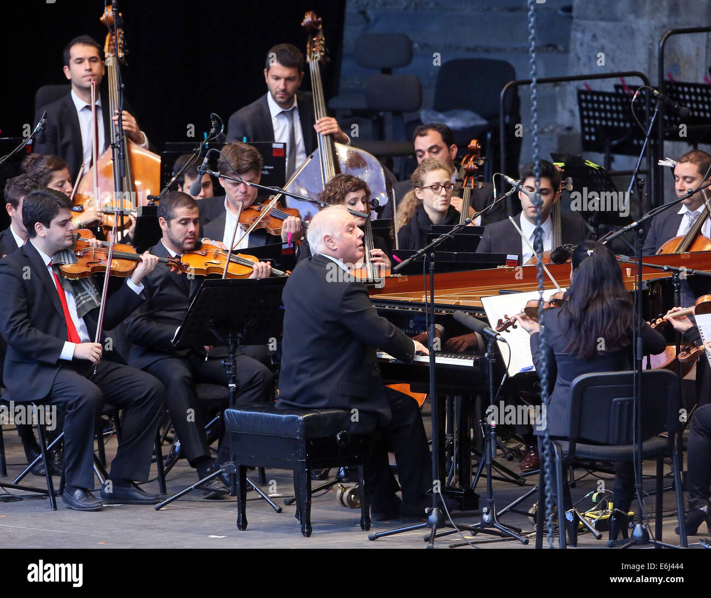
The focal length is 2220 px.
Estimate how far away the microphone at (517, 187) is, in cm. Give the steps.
Edge pixels: (501, 173), (532, 196)
True size across the line of sight: about 14.8 cm
Size in the image = sqrt((532 - 501)^2 + (196 - 173)^2) = 39 px
Distance = focal length * true size / size in the image = 2220 * 14.8 / 39 = 842.5 cm
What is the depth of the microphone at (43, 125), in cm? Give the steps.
Edge pixels: (43, 112), (42, 143)
True size across the line of sight: about 15.7 cm
Size in the image = sqrt((43 - 42)^2 + (143 - 112)^2) = 31 px
Distance = focal length * true size / size in the image = 2220 * 15.7 / 31 = 1124.3 cm
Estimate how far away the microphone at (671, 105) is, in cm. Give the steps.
Edge pixels: (653, 93), (689, 115)
True size across the line of sight: about 22.6 cm
Size in the image = sqrt((689 - 653)^2 + (115 - 93)^2) = 42 px
Distance = focal length * true size / size in the image = 2220 * 22.6 / 42 = 1194.6 cm
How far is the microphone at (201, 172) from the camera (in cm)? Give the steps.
Edge pixels: (209, 150), (192, 196)
True size across the line of sight: about 23.3 cm
Size in the image = sqrt((209 - 192)^2 + (196 - 150)^2) = 49 px
Distance = focal length * true size / size in the image = 2220 * 23.3 / 49 = 1055.6 cm
